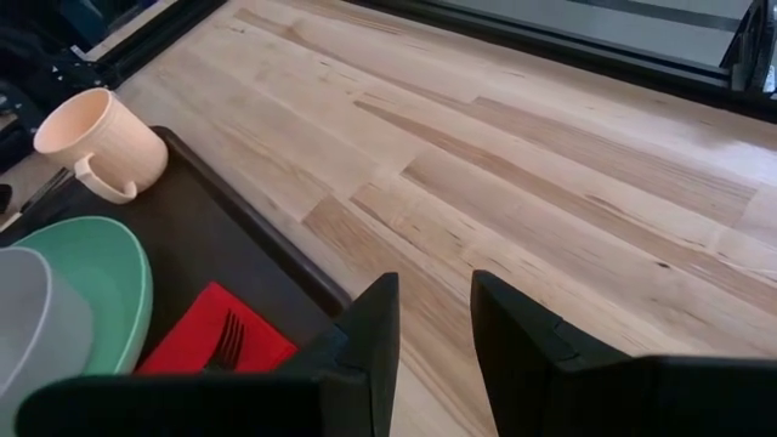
Sorting detections by x ascending, would the cup come before or after an object sitting exactly at the image centre?
Answer: before
Do you disagree or agree: the gripper isn't to the right of the cup in the wrist camera image.
Answer: disagree
Which side edge of the image, right or left, would the red napkin @ (182,352) reach if pushed sideways along the longest route out?
Answer: right
